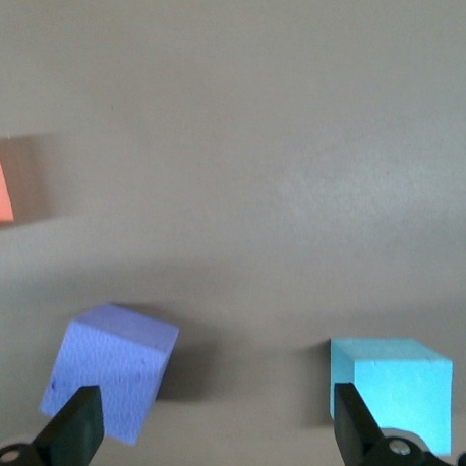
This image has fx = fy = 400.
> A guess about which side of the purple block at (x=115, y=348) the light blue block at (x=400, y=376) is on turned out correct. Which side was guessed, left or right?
right
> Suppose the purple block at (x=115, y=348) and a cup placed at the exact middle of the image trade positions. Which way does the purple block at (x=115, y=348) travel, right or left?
right
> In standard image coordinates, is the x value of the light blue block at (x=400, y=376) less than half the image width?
no
